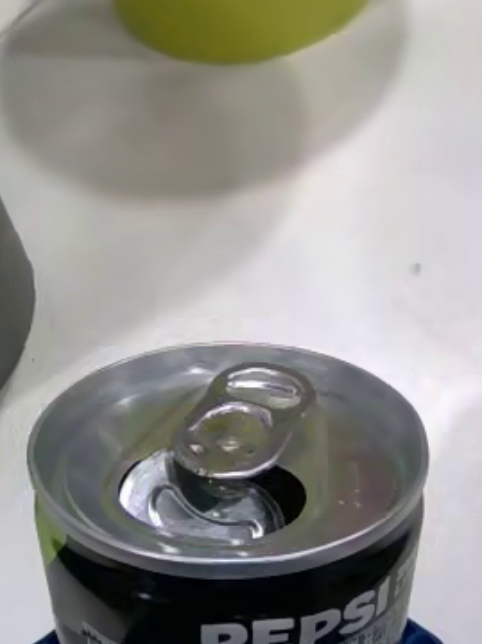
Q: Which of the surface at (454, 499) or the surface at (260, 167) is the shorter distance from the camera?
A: the surface at (454, 499)
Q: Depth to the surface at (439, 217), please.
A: 32.5 centimetres
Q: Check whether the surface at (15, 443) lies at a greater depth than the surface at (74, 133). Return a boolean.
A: false
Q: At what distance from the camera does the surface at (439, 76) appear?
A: 37.0 centimetres
